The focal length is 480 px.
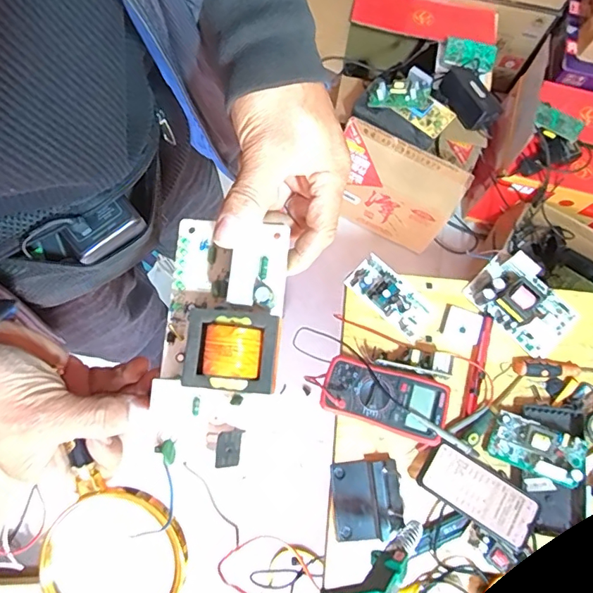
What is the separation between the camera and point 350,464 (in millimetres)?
723

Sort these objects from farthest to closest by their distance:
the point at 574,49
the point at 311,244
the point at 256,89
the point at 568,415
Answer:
1. the point at 574,49
2. the point at 568,415
3. the point at 311,244
4. the point at 256,89

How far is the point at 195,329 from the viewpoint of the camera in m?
0.292

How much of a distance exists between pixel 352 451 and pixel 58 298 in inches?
19.20

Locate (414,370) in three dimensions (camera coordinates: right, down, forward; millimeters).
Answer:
(176, 110, 720)

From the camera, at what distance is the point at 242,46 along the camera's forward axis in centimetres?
27.6

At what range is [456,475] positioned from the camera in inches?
27.38

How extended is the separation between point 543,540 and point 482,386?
227 millimetres

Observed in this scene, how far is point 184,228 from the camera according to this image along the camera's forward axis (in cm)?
33.3

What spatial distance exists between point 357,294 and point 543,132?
0.687 meters

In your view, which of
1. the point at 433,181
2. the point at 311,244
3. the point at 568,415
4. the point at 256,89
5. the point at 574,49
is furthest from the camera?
the point at 574,49

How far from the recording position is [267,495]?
1199mm

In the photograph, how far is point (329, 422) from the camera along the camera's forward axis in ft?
4.143

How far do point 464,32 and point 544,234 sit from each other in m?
0.563

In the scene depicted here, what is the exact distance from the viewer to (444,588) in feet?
2.207

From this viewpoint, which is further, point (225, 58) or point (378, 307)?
point (378, 307)

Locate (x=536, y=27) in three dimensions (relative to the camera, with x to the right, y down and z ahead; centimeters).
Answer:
(62.4, -70.1, 125.2)

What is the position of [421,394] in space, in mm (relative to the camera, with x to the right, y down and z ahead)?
(183, 144, 705)

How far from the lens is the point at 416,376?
71.7cm

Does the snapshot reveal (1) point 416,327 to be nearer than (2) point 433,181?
Yes

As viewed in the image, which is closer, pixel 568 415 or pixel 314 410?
pixel 568 415

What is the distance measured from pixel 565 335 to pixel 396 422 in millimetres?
332

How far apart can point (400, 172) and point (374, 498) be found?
702mm
